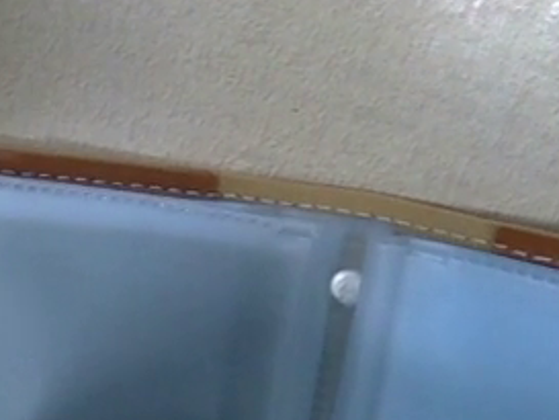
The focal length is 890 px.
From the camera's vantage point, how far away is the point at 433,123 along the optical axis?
0.141 metres

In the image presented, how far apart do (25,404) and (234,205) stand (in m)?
0.049

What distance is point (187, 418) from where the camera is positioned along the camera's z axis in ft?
0.468

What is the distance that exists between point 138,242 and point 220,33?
0.111 ft

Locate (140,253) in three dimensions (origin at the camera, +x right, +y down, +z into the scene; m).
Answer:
(-0.022, 0.007, 0.137)

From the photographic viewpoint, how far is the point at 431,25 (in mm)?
138

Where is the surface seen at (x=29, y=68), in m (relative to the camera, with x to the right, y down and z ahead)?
(-0.040, -0.023, 0.142)

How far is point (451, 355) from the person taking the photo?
0.136 metres

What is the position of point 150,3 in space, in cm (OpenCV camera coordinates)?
(-2.0, -3.1, 13.9)

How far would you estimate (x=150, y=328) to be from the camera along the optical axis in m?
0.140

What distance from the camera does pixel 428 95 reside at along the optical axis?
140 millimetres

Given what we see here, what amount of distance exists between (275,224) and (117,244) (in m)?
0.024

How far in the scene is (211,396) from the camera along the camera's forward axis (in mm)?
142

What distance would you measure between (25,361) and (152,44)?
0.180ft

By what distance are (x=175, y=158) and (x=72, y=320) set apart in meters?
0.031

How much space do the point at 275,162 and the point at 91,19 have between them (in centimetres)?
3.6

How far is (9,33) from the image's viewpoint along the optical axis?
14.1cm

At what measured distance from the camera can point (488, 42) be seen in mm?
139
